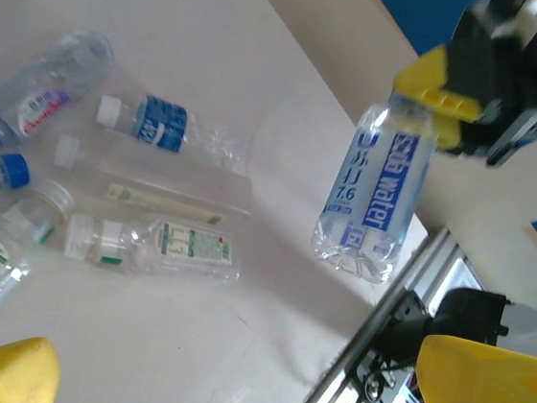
Question: Which way should I slide the crop box to centre the white-capped bottle located at <154, 243>, left or right?
Answer: left

Question: Which side of the blue-labelled bottle located at <365, 219> is the inner side, facing the white-capped bottle located at <154, 243>, in the image, right or left?
Answer: left

